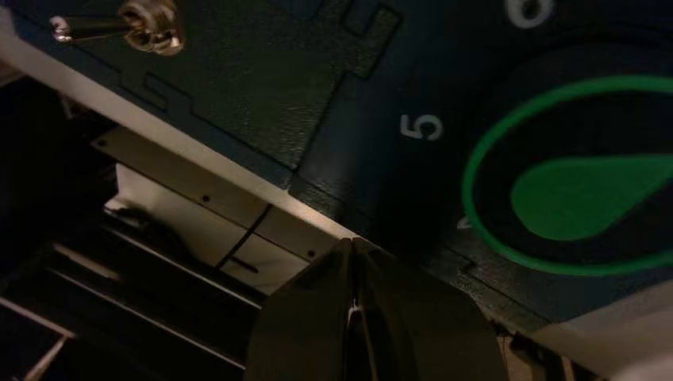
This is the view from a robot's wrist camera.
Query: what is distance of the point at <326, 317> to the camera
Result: Roughly 7.5 centimetres.
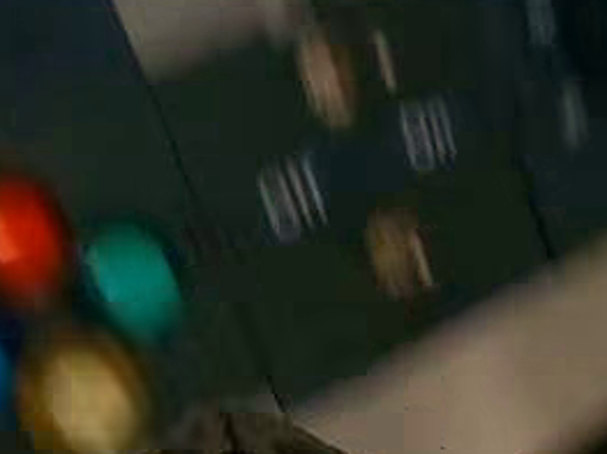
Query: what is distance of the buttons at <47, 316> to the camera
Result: Roughly 25.1 centimetres.
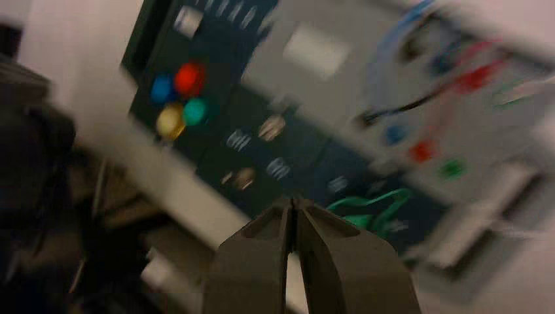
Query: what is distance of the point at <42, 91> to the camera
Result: Roughly 17.7 centimetres.
